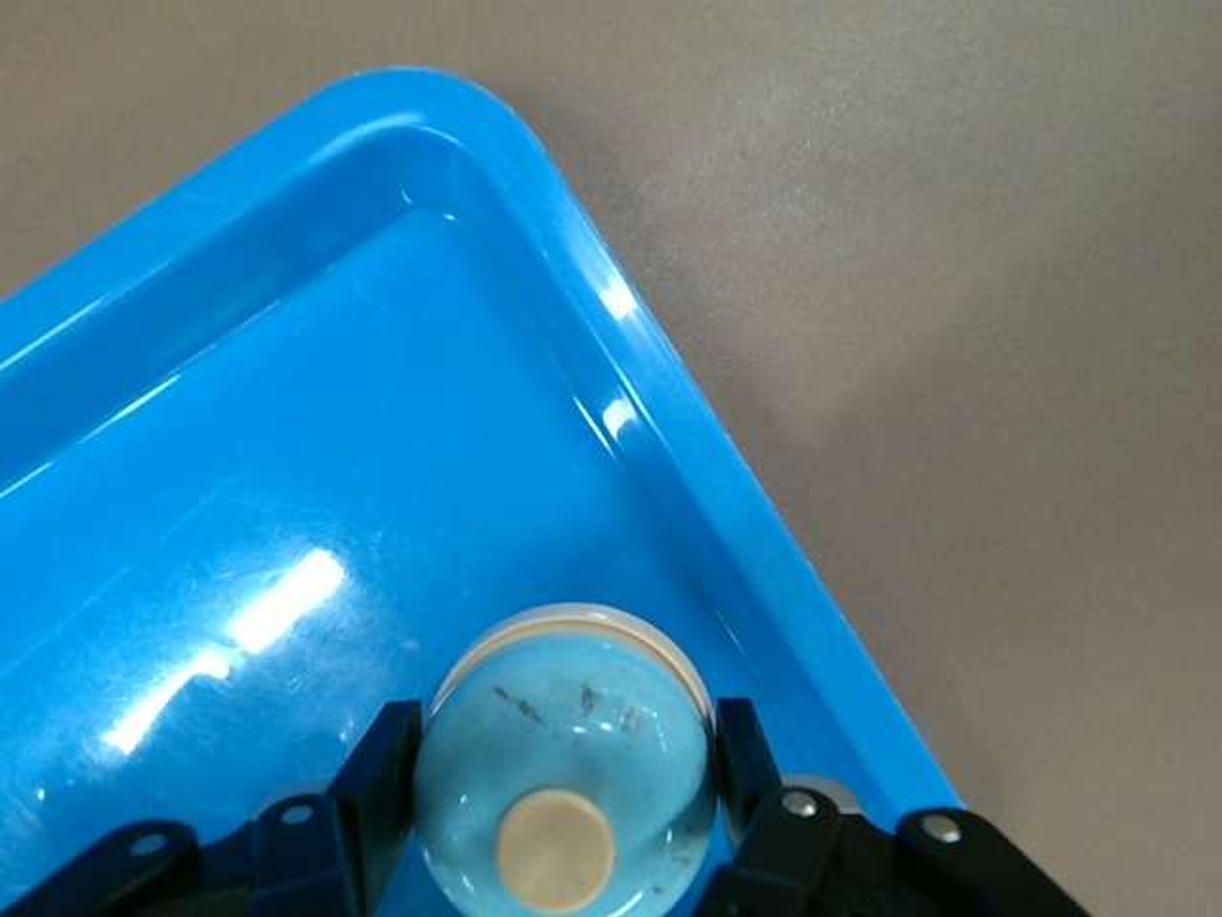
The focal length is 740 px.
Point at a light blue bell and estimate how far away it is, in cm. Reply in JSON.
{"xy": [566, 767], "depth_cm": 12.4}
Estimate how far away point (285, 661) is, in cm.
20.0
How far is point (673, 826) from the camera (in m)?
0.126
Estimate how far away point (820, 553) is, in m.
0.202
